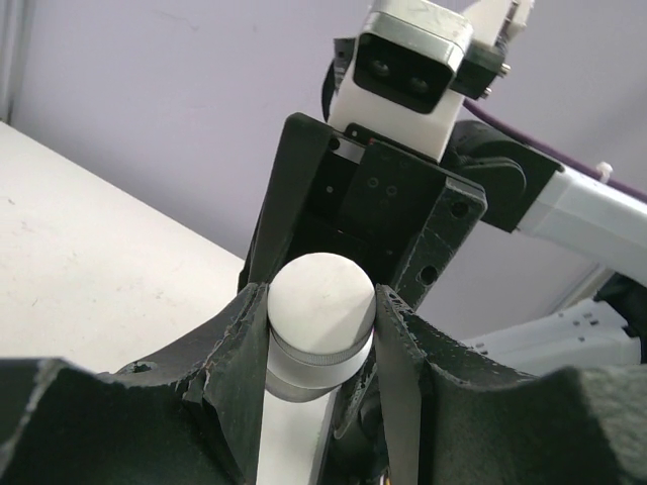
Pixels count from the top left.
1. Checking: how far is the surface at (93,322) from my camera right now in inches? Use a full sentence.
In this image, the depth of the surface at (93,322) is roughly 17.0 inches.
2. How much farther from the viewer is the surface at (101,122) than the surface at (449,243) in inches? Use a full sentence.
Along the depth axis, the surface at (101,122) lies beyond the surface at (449,243) by 19.4 inches.
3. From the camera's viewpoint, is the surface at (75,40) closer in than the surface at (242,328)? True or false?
false
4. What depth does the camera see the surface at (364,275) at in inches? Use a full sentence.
The camera sees the surface at (364,275) at a depth of 5.6 inches.
